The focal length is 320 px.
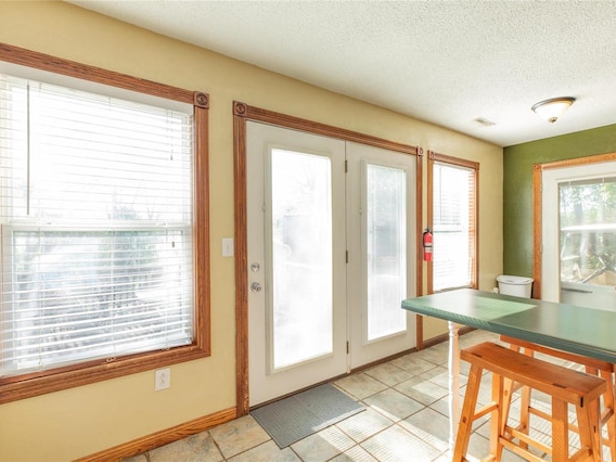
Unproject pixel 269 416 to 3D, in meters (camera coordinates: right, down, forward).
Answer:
(-0.26, 1.29, 2.22)

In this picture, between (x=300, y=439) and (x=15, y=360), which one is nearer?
(x=15, y=360)

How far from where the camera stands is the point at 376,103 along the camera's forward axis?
9.81ft

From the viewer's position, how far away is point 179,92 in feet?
6.66

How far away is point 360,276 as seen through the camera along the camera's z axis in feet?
9.44

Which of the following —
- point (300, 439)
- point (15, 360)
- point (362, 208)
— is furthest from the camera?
point (362, 208)

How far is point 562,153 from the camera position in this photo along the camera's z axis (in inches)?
152

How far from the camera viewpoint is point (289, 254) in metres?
2.48

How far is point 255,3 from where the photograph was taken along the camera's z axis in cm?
167

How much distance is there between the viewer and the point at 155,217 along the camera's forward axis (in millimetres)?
1994

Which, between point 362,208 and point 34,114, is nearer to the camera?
point 34,114

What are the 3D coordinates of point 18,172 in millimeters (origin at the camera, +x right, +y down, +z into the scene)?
(-1428, -287, 1631)

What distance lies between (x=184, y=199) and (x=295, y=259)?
0.92 meters

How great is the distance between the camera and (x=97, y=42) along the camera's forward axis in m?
1.79

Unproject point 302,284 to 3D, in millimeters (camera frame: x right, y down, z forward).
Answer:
(-44, 428, 2550)

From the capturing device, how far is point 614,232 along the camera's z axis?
11.3ft

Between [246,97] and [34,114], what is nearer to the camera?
[34,114]

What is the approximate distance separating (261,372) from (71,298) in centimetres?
129

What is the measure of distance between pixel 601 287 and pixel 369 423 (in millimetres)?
3309

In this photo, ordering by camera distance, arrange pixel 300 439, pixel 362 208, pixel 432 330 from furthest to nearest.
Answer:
pixel 432 330, pixel 362 208, pixel 300 439

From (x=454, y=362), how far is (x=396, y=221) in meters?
1.65

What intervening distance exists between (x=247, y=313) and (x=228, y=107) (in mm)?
1437

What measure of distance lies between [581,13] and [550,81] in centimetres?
91
